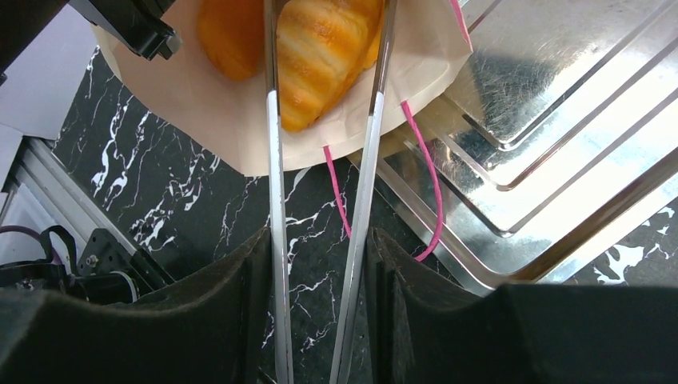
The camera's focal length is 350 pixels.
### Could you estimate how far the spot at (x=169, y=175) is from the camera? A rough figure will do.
about 38 centimetres

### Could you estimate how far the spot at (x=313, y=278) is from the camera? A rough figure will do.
about 30 centimetres

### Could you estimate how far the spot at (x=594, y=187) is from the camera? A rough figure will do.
about 22 centimetres

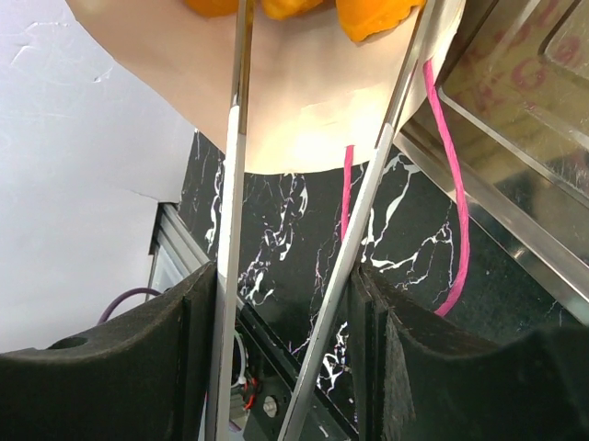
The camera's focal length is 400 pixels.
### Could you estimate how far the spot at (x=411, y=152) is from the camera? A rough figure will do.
about 27 centimetres

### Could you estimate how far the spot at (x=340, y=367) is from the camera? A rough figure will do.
about 32 centimetres

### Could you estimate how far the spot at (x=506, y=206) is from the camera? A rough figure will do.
about 22 centimetres

